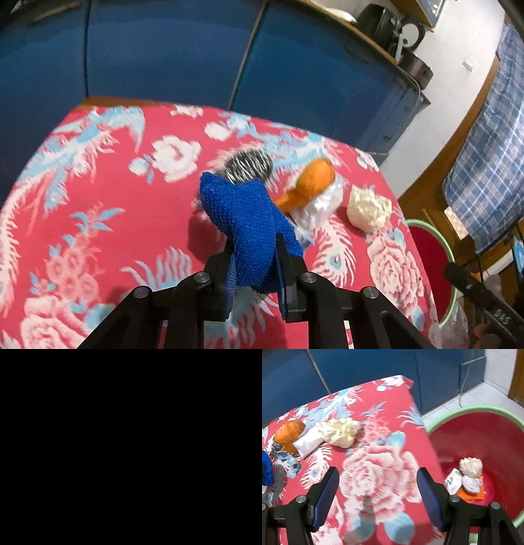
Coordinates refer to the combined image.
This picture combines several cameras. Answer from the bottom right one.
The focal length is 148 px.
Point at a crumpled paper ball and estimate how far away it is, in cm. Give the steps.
Position in the image: (341, 432)
Edges: (337, 418), (340, 447)
Size in the image = sqrt((340 - 337)**2 + (447 - 418)**2) = 29 px
Real size ~ 4.5 cm
Depth = focal length * real size / size in the image = 148 * 4.5 / 29 = 23.0 cm
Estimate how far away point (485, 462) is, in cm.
32.4
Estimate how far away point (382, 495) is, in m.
0.169
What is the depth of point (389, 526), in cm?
14.1
